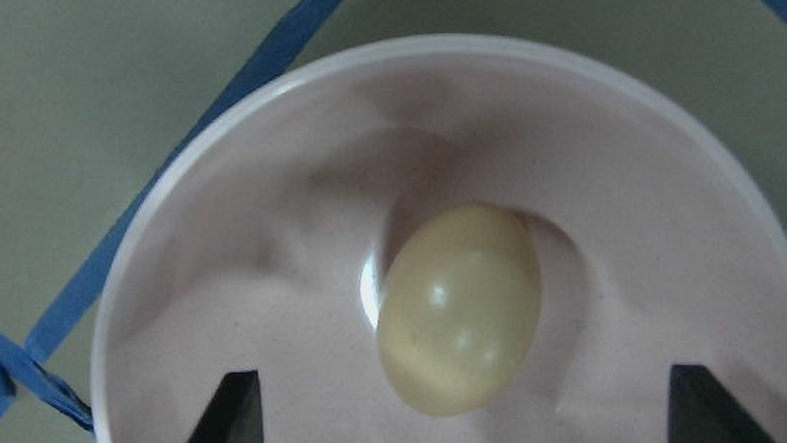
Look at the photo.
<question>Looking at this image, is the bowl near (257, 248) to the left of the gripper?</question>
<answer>yes</answer>
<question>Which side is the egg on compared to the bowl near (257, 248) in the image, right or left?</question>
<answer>right</answer>
